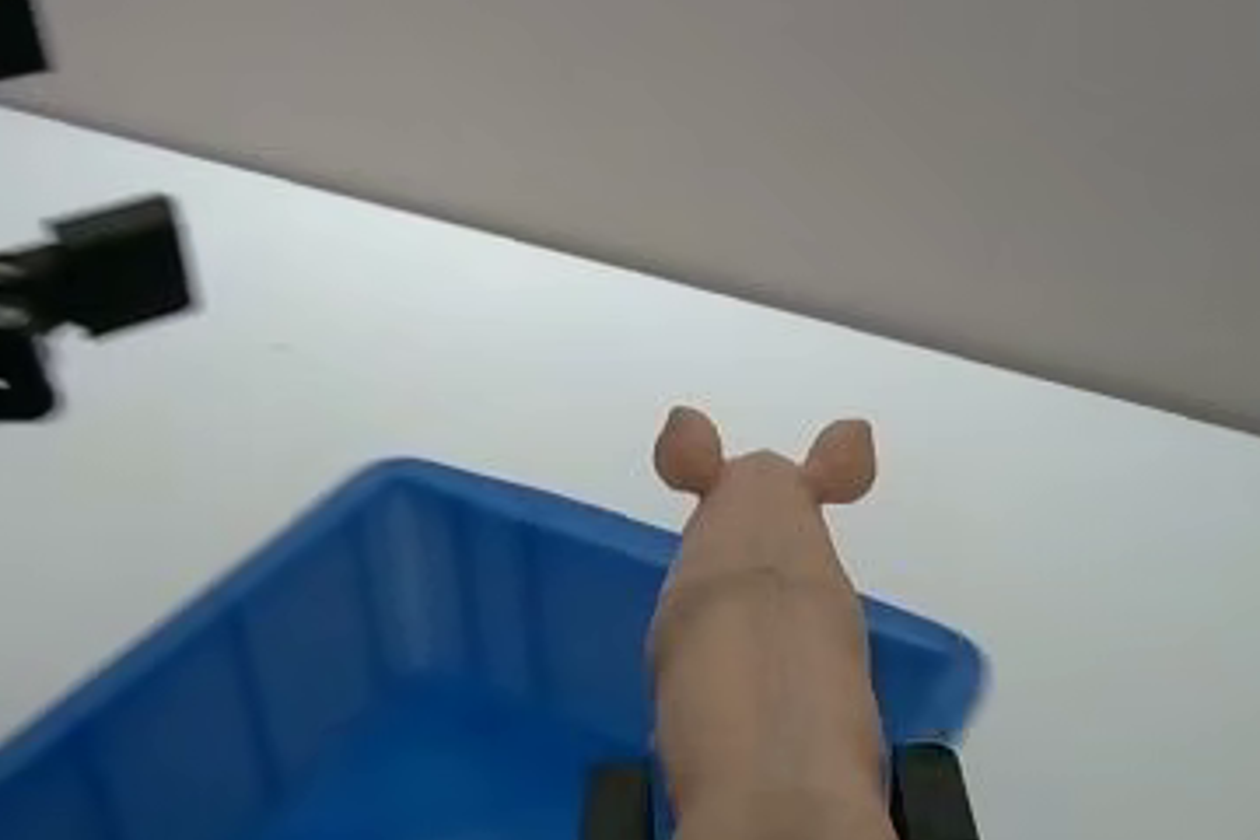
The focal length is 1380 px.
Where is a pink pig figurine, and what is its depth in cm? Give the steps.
Pixel: (771, 712)
Edge pixels: (654, 747), (882, 742)
Span in the image = sqrt((882 - 654)**2 + (747 - 742)**2) = 228 px
True span ~ 2.6 cm
Depth = focal length * true span / span in the image = 1380 * 2.6 / 228 = 15.7 cm
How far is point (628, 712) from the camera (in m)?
0.377
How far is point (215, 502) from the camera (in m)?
0.479
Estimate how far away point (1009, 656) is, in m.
0.428
